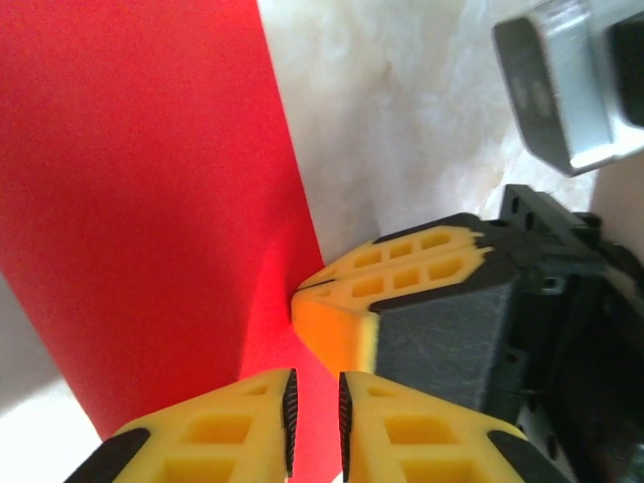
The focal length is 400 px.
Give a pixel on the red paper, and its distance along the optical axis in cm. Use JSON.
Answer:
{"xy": [151, 201], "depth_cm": 10.4}

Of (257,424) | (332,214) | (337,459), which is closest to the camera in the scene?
(257,424)

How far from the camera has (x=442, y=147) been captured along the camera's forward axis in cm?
19.1

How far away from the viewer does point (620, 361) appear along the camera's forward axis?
0.091m

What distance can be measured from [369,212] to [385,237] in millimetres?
17

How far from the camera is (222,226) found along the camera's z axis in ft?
0.390

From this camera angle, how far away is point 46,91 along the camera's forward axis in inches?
3.35

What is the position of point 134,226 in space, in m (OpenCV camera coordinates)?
(-0.047, -0.005, 0.102)

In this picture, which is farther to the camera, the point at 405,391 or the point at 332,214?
the point at 332,214

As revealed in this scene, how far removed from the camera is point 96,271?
97 mm

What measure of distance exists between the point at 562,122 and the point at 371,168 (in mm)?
75

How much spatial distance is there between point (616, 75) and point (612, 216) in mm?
53

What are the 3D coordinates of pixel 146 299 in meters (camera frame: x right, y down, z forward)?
(-0.046, 0.015, 0.107)

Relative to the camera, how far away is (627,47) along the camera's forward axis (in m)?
0.079

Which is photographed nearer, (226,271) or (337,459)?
(226,271)

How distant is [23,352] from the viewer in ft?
0.294

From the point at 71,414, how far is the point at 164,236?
5.0cm

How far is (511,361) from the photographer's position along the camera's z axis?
110 mm
